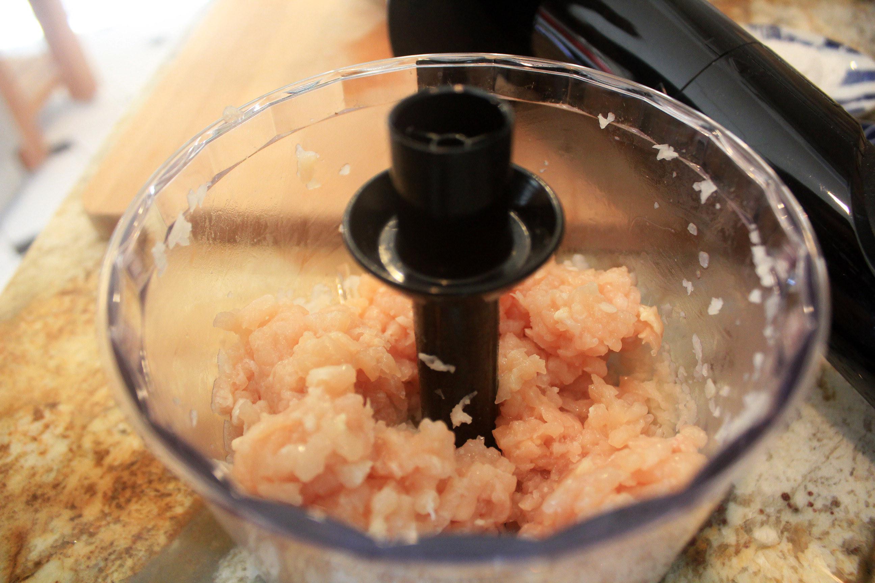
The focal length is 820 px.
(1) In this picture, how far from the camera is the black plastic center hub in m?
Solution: 0.143 m
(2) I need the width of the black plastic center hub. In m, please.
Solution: 0.038 m
